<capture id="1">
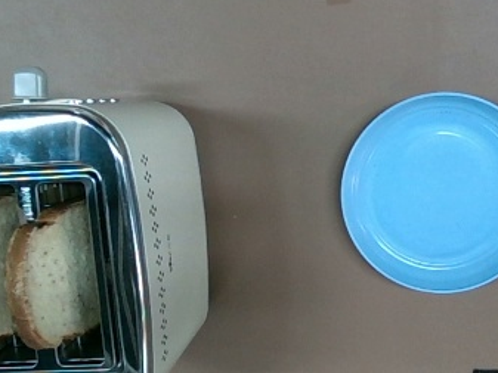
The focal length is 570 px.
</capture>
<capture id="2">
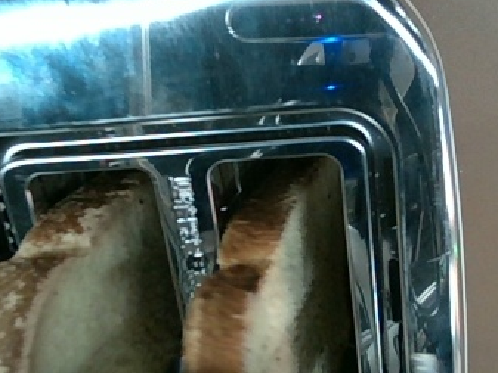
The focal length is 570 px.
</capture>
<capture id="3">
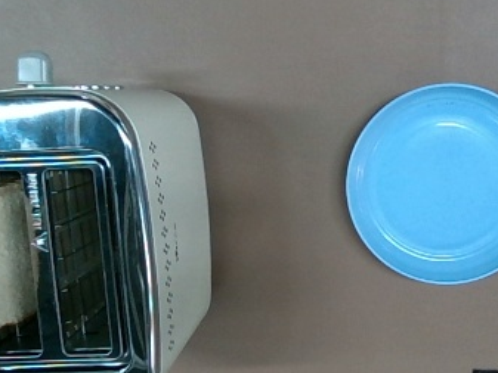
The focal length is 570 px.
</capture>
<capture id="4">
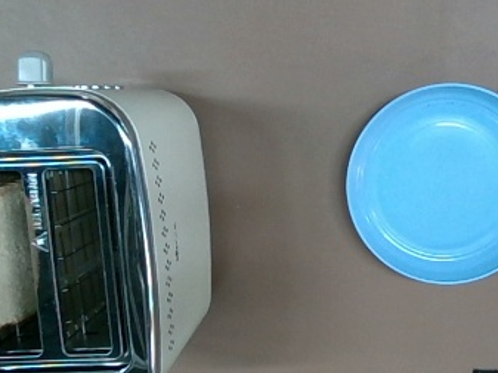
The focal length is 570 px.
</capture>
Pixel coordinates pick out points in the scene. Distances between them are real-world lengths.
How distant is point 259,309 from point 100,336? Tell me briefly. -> They're about 7.8 in apart.
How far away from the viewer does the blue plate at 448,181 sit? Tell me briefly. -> Around 21.6 in.
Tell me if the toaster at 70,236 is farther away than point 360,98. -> no
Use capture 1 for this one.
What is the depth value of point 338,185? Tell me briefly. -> Approximately 22.7 in.
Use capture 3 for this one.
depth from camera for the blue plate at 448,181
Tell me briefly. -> Close to 21.6 in.
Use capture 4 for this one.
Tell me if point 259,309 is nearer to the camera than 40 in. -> yes
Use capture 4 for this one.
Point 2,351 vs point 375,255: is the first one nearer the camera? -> yes
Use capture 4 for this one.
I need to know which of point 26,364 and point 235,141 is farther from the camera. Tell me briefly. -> Point 235,141, I'd say.
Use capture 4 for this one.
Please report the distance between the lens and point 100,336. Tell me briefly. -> Maybe 18.0 in.
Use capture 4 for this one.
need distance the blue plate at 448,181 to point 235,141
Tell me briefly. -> My estimate is 8.6 in.
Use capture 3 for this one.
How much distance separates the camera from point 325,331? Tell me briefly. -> About 23.8 in from the camera.
